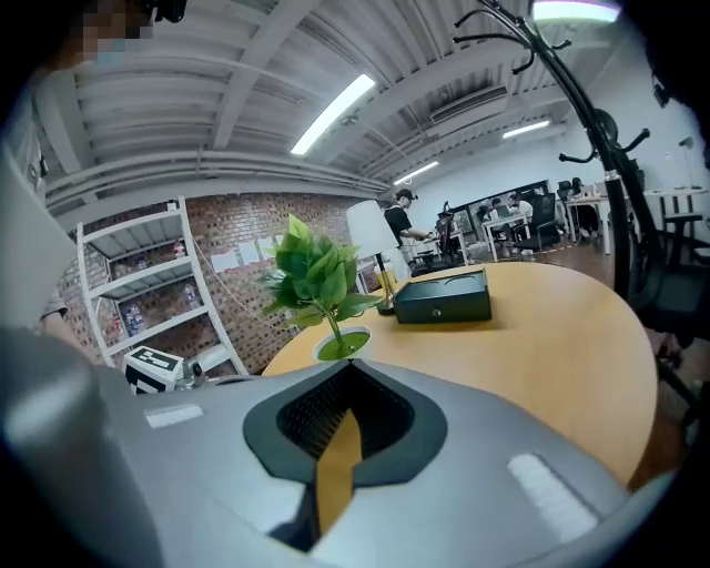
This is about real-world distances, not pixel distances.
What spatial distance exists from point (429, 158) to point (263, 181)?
434.0cm

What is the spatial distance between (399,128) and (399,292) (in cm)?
340.3

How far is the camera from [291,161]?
198.9 centimetres

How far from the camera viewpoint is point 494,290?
41.0cm

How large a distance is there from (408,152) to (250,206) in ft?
10.087

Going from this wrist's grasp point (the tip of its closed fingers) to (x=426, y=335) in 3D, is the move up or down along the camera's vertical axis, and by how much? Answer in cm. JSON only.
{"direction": "down", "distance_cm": 7.8}

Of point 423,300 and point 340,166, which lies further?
point 340,166

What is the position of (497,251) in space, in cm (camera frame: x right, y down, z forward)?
(318.0, -60.7, 304.0)

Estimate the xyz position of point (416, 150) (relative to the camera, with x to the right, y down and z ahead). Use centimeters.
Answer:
(126.6, -259.6, 280.1)

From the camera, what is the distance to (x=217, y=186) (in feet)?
5.433

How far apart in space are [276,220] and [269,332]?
5.160 feet

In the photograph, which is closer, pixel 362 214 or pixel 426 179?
pixel 362 214

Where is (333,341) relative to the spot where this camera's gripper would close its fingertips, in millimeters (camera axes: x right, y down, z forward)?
(-32, 64, 196)

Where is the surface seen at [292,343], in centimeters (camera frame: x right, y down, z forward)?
(-23.1, 24.3, 58.7)

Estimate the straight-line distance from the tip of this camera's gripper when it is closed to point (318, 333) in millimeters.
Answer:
541

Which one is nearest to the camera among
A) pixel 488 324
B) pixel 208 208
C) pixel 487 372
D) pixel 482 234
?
pixel 487 372

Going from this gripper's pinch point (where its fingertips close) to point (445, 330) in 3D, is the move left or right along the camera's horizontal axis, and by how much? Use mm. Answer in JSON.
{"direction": "right", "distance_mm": 214}

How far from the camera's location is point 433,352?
0.296 metres

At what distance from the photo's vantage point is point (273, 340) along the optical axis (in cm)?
195.4

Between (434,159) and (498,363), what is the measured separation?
5.408m

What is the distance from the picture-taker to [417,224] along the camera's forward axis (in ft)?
16.001

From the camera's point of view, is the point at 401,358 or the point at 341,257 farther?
the point at 401,358

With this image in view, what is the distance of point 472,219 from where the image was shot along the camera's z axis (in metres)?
4.178

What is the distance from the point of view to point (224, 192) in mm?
1721

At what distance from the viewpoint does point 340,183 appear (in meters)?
3.229

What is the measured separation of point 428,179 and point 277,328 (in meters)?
5.179

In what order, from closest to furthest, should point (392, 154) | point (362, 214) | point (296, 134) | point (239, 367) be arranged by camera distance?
point (362, 214) < point (239, 367) < point (296, 134) < point (392, 154)
